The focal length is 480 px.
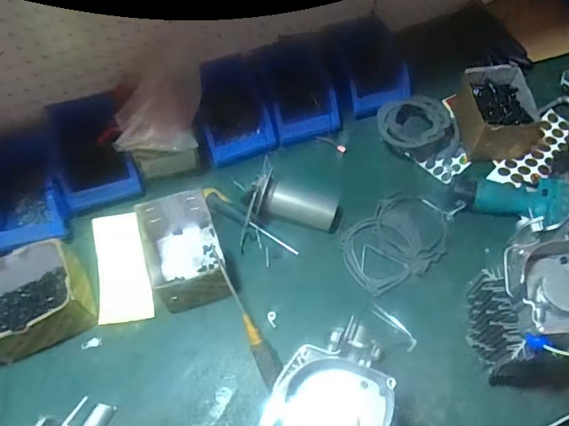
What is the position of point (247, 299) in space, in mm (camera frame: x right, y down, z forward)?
(-55, 131, 738)

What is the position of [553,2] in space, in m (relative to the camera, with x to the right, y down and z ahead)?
(0.560, -0.439, 0.975)

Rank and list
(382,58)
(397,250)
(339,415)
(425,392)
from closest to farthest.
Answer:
(339,415) → (425,392) → (397,250) → (382,58)

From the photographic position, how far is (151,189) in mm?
840

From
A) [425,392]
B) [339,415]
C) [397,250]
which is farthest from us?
[397,250]

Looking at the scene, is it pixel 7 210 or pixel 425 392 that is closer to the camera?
pixel 425 392

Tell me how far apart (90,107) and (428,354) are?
0.630 meters

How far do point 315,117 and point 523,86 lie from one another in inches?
14.30

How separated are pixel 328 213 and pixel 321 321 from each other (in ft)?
0.540

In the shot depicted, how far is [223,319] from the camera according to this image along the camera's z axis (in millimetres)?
725

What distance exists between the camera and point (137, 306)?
0.731 metres

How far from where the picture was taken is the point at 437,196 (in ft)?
2.633

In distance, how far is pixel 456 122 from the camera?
871 millimetres

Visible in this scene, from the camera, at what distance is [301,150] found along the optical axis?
2.842 ft

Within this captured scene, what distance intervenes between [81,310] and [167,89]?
33.3 centimetres

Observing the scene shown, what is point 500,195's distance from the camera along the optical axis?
0.786 metres

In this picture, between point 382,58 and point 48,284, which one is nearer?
point 48,284

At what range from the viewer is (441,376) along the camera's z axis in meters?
0.671

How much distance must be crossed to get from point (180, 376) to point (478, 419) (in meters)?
0.417

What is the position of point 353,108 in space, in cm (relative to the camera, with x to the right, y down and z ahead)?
(12.4, -18.6, 85.4)

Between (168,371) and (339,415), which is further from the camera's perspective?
(168,371)

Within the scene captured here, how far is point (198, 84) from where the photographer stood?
0.743 metres

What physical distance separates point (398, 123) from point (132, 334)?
1.778ft
